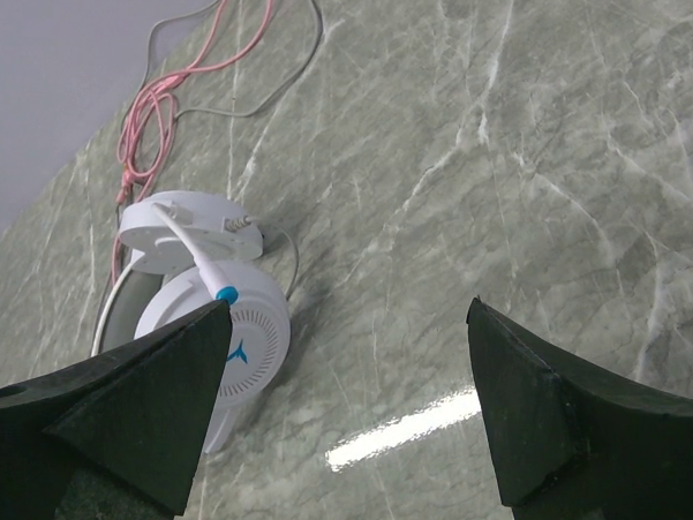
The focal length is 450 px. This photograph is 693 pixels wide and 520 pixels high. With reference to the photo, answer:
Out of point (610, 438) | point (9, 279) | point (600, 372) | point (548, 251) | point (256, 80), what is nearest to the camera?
point (610, 438)

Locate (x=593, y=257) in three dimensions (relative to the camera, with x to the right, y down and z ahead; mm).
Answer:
(122, -1, 219)

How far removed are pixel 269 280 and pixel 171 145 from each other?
30.4 cm

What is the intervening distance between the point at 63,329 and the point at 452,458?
50.1 cm

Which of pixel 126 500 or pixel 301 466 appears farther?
pixel 301 466

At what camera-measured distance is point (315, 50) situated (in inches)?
15.84

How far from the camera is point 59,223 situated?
64.8cm

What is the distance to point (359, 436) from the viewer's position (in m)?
0.271

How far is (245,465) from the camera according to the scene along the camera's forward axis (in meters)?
0.318

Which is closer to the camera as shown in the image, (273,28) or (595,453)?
(595,453)

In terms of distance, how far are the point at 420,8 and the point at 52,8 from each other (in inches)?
17.34

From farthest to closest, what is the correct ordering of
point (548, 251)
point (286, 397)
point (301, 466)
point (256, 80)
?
point (256, 80) → point (286, 397) → point (301, 466) → point (548, 251)

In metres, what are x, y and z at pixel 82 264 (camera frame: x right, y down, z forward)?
(-0.325, 0.006, 0.566)

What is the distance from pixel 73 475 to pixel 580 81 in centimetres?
28.2

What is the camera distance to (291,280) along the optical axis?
34.0 centimetres

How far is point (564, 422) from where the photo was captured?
7.6 cm

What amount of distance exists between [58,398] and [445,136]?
26.7cm

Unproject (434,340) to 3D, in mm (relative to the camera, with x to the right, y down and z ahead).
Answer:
(50, 46, 258)

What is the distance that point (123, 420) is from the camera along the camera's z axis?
8.6 cm

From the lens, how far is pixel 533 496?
0.298ft

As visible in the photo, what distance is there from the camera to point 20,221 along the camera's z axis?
75.0cm

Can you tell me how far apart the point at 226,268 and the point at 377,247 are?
97 mm

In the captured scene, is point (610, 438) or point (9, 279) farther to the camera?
point (9, 279)
